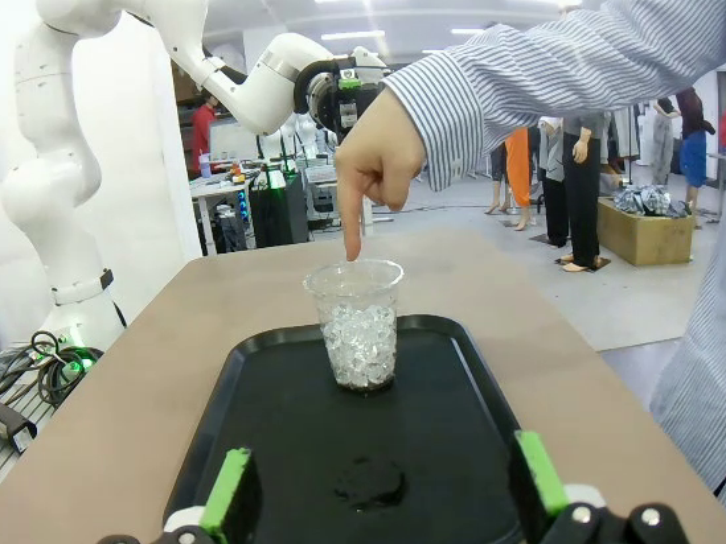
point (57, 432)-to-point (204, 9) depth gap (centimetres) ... 30.0
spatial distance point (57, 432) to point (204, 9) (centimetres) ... 67.2
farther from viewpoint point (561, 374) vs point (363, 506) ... point (561, 374)
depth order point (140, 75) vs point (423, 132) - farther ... point (140, 75)
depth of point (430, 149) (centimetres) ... 36.4
